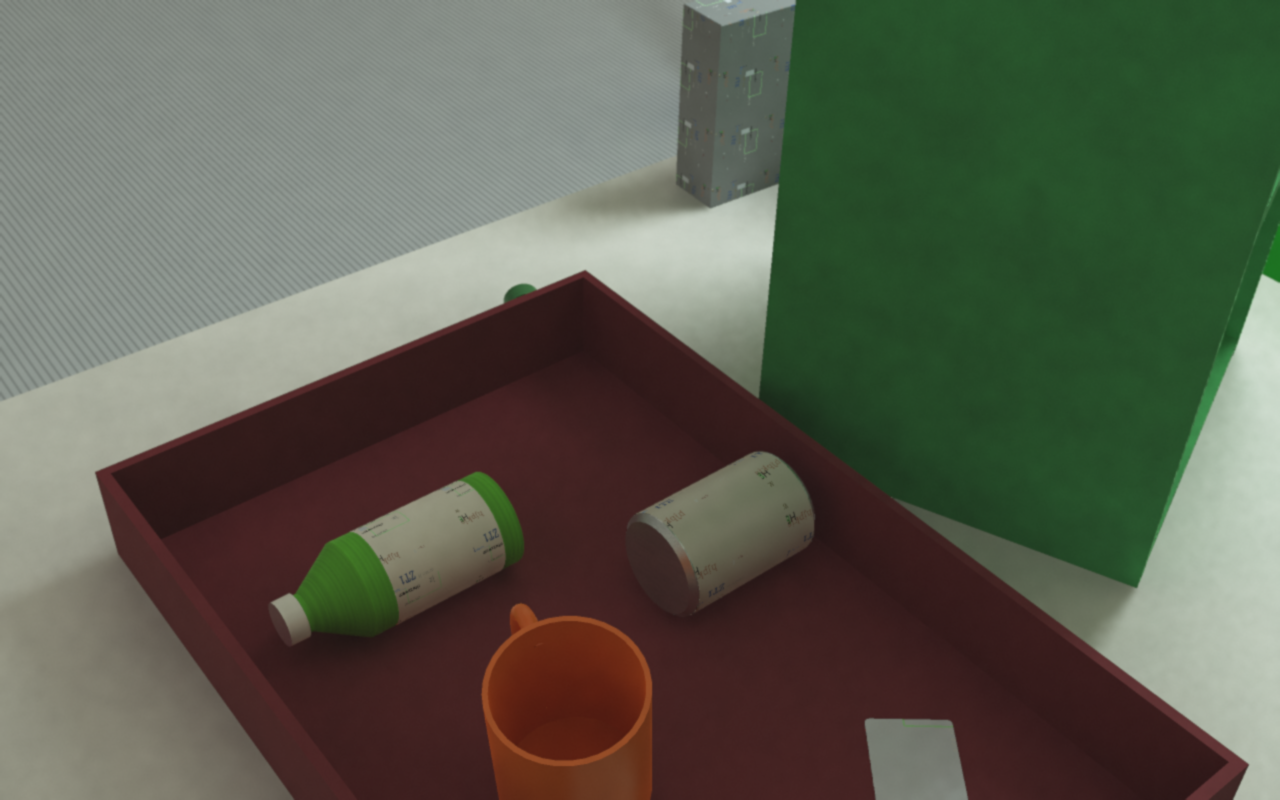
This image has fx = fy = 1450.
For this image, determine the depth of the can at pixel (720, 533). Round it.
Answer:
92 cm.
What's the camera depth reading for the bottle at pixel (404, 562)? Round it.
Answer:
91 cm.
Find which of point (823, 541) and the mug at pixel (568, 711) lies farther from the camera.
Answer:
Point (823, 541).
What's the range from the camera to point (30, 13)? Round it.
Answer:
367 cm.
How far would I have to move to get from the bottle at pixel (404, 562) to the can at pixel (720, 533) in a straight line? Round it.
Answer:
20 cm.
